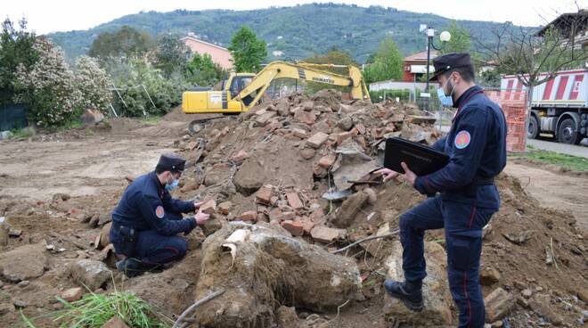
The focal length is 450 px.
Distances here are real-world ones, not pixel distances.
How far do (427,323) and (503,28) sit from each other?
1422 centimetres

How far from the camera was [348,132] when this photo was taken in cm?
754

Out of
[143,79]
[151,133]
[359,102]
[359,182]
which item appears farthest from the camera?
[143,79]

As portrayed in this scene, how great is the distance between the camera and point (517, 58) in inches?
583

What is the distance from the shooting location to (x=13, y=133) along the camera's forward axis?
18.8 metres

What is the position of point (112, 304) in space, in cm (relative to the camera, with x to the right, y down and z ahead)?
(-131, 102, 327)

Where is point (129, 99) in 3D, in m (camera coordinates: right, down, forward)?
(-9.41, -3.70, 25.77)

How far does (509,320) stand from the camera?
361 cm

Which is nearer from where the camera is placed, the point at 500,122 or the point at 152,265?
the point at 500,122

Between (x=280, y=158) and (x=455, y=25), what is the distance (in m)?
32.7

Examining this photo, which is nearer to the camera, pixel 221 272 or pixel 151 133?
pixel 221 272

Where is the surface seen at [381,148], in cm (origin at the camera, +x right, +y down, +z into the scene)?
(131, -23, 670)

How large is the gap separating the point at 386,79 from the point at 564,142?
1296 inches

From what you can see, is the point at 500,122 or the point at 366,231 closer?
the point at 500,122

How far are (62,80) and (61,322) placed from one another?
18.6 m

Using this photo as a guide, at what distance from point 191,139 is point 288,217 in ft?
32.9

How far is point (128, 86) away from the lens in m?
26.2

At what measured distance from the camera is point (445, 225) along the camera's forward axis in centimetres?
306

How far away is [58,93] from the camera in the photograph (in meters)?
19.3

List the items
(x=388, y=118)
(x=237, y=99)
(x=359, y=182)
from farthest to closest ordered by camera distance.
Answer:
(x=237, y=99)
(x=388, y=118)
(x=359, y=182)

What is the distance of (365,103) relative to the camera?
1039cm

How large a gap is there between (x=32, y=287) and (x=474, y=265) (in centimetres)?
366

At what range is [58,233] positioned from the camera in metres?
6.09
